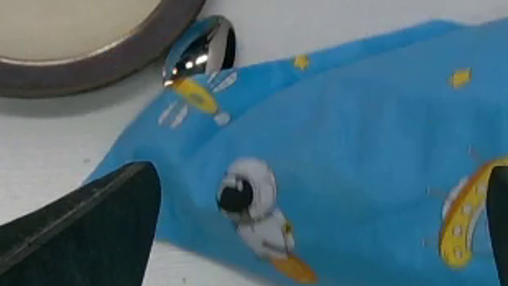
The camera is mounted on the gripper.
- The spoon at (206, 51) — how wide is it in reality?
- 0.043 m
- Give me the range from the camera to the blue astronaut-print cloth at (362, 201).
- 0.323 m
